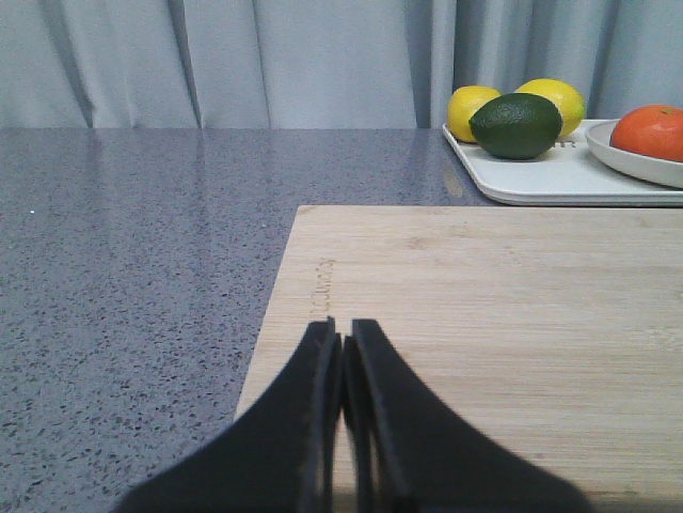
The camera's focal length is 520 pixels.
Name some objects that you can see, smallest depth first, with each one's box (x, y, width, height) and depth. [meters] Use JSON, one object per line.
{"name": "wooden cutting board", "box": [238, 206, 445, 307], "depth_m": 0.244}
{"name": "white plate", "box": [586, 121, 97, 67], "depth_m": 0.437}
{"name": "red tomato", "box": [610, 105, 73, 56], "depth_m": 0.450}
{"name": "white plate", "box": [442, 120, 241, 86], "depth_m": 0.492}
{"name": "yellow lemon", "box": [515, 78, 70, 59], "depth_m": 0.568}
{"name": "yellow lemon", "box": [447, 86, 54, 56], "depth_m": 0.573}

